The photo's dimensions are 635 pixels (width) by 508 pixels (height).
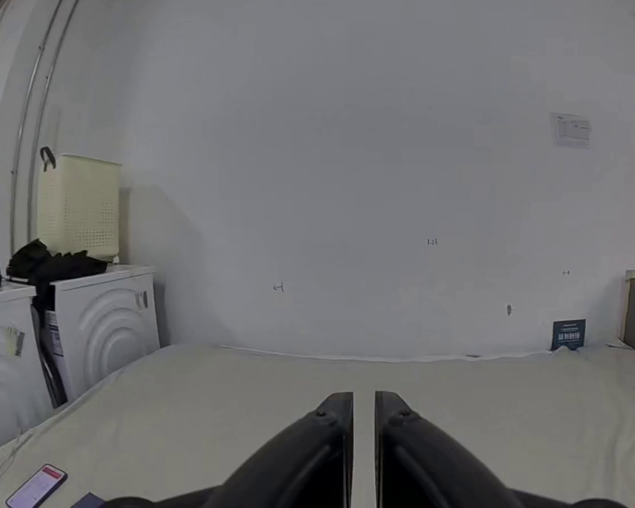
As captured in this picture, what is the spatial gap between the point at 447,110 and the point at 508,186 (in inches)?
16.23

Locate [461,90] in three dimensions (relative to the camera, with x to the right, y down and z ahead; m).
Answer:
(0.590, -0.705, 1.155)

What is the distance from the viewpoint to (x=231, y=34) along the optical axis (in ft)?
4.575

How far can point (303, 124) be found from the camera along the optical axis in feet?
4.343

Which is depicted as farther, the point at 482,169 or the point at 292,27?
the point at 292,27

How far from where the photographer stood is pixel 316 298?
4.408 feet

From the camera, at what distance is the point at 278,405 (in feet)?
2.761

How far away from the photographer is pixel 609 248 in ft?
3.346

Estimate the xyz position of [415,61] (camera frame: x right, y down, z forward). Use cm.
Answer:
(40.1, -85.0, 119.4)

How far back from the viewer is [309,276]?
53.04 inches

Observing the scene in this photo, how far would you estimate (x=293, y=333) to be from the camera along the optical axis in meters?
1.375

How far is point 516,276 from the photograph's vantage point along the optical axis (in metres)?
1.141

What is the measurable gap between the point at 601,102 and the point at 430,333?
1.381 metres

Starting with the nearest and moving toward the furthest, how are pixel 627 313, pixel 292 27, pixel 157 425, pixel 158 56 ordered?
pixel 157 425 → pixel 627 313 → pixel 292 27 → pixel 158 56

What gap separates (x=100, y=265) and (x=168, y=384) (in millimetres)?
575

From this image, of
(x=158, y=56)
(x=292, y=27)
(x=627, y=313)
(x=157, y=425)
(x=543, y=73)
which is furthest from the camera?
(x=158, y=56)

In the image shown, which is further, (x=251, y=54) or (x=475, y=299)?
(x=251, y=54)

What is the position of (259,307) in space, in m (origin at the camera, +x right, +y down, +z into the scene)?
(-0.264, 0.235, 1.409)

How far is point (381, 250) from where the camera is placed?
1.271 metres

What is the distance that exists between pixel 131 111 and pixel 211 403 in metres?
1.630

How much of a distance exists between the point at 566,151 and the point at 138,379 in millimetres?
1899

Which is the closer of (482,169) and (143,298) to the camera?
(482,169)

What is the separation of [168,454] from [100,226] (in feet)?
3.776
